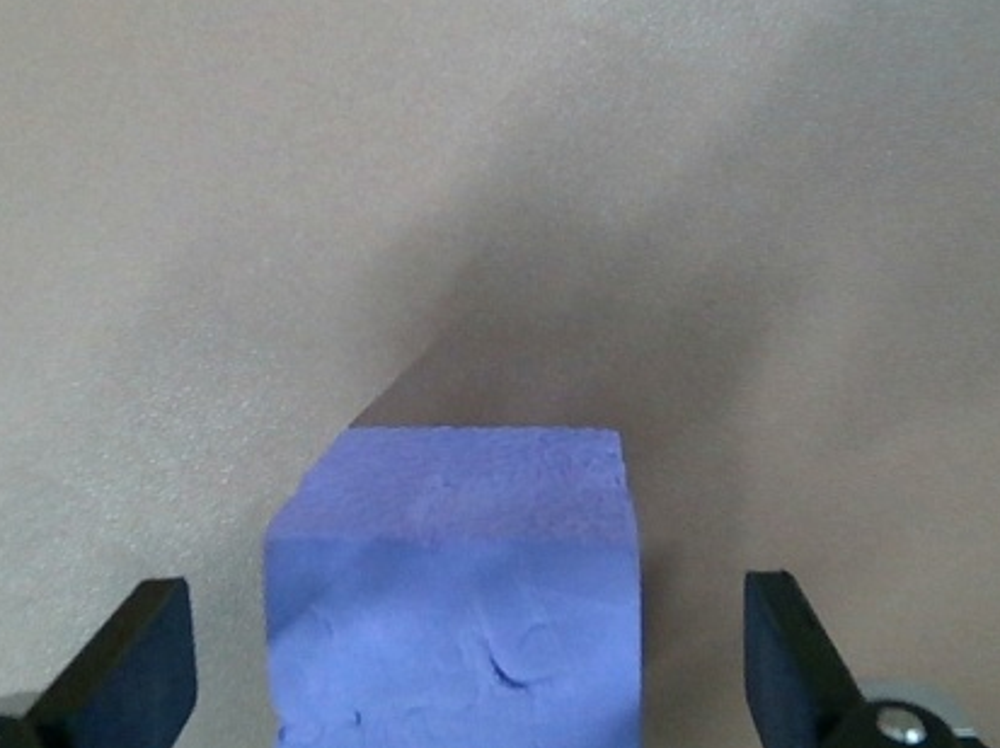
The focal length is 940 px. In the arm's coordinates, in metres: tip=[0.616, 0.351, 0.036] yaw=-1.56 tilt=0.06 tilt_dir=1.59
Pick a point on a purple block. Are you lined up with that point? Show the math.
Purple block: pixel (453, 645)
Going straight down, the gripper lands at: (471, 586)
Error right in the picture ≈ -0.001 m
Error up in the picture ≈ -0.003 m
Picture right, in the arm's axes = (cos(yaw), sin(yaw)) = (cos(-1.56), sin(-1.56)) = (0.011, -1.000)
Picture up, in the arm's axes = (-sin(yaw), cos(yaw)) = (1.000, 0.011)
Move = error right × picture right + error up × picture up = -0.001 × (0.011, -1.000) + (-0.003) × (1.000, 0.011) = (-0.003, 0.001) m
New position = tip + move = (0.616, 0.351) + (-0.003, 0.001) = (0.613, 0.352) m
Distance to move = √((-0.003)² + 0.001²) = 0.003 m
Lined up (within 0.02 m)? 0.003 < 0.02, so yes
